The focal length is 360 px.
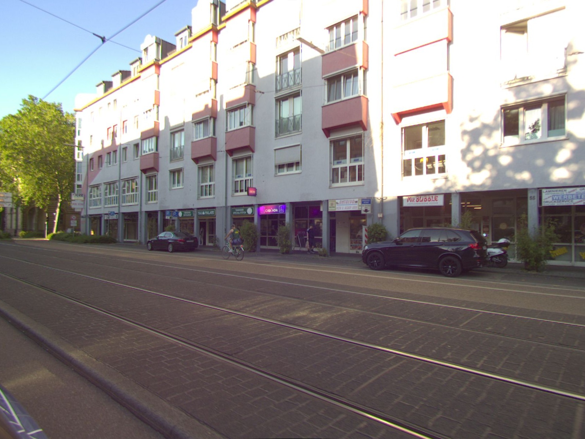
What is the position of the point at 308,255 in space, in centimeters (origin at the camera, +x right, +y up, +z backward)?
(99, -212, -2200)

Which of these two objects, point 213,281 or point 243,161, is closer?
point 213,281

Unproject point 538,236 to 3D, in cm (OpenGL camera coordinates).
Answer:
(907, -61, -1342)

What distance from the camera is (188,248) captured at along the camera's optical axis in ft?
84.0

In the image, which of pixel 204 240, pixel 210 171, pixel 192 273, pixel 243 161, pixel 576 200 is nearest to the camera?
pixel 576 200

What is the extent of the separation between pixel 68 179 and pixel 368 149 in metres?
43.4

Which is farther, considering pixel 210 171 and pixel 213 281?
pixel 210 171

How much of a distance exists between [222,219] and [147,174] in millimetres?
11099

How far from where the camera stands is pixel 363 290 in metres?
11.4

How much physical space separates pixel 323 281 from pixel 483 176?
25.5 feet

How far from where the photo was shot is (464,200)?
50.0 feet

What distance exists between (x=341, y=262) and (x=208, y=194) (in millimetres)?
11880

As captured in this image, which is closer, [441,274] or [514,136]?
[441,274]

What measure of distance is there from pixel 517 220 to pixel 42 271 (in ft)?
68.5

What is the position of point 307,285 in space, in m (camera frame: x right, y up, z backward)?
(0.52, -2.16, -12.39)

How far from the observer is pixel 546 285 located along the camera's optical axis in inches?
501

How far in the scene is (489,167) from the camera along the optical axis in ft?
48.0

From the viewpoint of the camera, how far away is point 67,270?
15.8 metres

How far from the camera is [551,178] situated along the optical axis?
1325cm

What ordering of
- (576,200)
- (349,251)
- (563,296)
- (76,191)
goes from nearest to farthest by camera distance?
(563,296)
(576,200)
(349,251)
(76,191)

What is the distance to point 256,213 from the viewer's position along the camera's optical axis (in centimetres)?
2377

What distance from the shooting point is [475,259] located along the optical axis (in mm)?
12446

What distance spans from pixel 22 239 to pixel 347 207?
64000 mm
